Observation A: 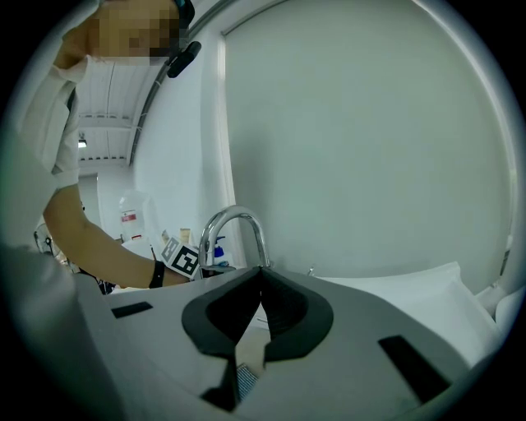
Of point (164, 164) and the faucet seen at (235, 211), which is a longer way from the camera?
point (164, 164)

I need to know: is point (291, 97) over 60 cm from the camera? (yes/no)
No.

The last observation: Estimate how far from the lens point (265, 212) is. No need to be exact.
Approximately 49 cm.

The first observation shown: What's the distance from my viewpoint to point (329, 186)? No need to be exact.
Looks like 36 cm.

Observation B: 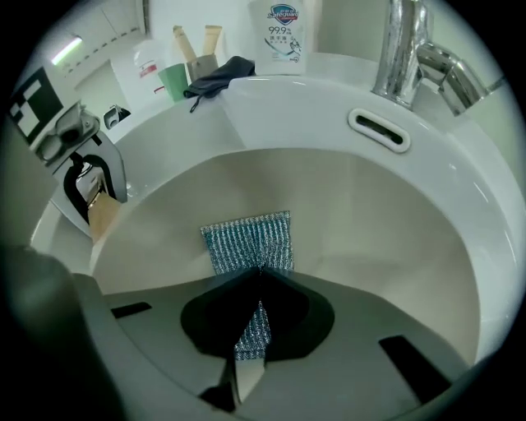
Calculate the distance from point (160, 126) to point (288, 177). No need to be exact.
~27 cm

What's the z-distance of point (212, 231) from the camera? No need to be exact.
Maybe 12 cm.

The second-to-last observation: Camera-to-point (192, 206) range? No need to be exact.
51 cm.

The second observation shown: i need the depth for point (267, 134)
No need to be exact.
Depth: 16 cm.

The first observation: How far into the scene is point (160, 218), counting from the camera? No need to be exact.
I'd estimate 80 cm.

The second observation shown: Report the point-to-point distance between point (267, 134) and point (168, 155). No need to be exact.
Roughly 20 cm.

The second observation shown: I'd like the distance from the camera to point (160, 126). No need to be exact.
It's about 17 cm away.

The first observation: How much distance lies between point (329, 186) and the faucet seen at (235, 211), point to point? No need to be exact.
Straight line: 30 cm.

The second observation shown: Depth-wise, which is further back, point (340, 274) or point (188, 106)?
Point (188, 106), by depth.

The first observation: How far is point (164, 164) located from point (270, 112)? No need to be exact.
That's roughly 72 cm.

